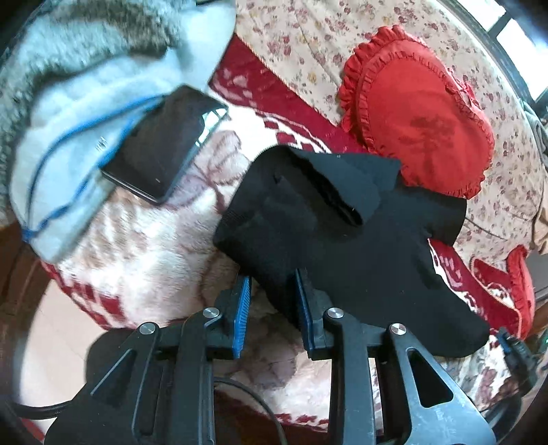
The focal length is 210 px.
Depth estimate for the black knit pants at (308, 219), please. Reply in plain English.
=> It's 0.168 metres away.
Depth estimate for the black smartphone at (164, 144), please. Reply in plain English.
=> It's 0.179 metres away.
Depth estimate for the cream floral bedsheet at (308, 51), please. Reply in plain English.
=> It's 0.364 metres away.
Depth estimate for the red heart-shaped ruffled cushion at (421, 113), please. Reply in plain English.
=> It's 0.283 metres away.
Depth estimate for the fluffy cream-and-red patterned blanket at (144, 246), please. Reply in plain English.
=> It's 0.148 metres away.
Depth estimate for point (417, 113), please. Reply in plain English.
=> It's 0.288 metres away.
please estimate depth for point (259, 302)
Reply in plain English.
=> Its depth is about 0.162 metres.
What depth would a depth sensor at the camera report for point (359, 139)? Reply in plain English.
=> 0.409 metres.
